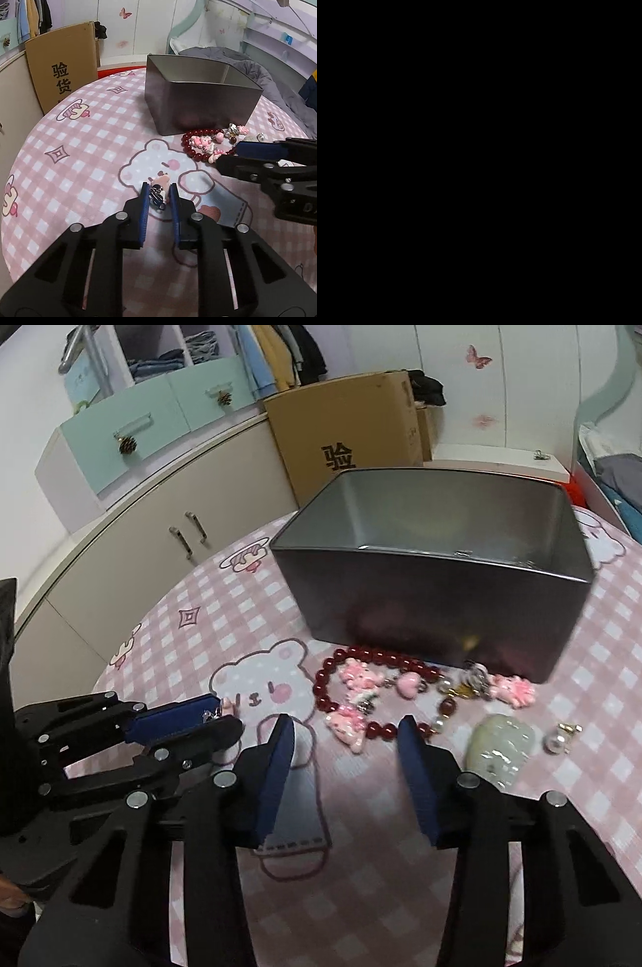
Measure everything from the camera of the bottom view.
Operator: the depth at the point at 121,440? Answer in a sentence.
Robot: It's roughly 51.9 cm from the lens.
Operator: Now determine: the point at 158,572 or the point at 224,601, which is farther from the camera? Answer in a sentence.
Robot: I think the point at 158,572.
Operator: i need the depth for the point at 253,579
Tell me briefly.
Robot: Estimated at 24.6 cm.
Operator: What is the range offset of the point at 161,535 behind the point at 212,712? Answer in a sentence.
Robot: Depth difference is 48.7 cm.
